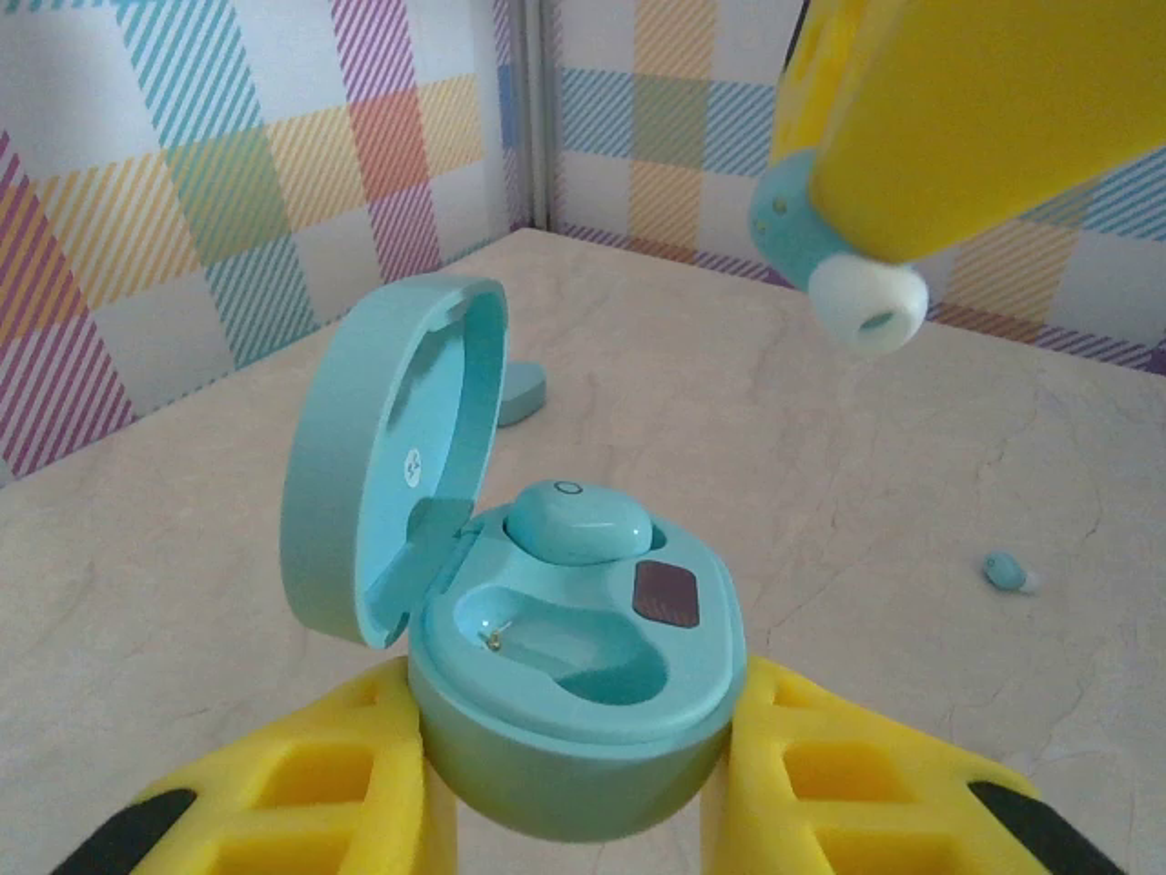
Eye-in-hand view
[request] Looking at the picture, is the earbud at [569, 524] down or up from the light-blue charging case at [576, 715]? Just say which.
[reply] up
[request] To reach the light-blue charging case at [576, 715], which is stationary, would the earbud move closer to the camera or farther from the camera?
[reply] closer
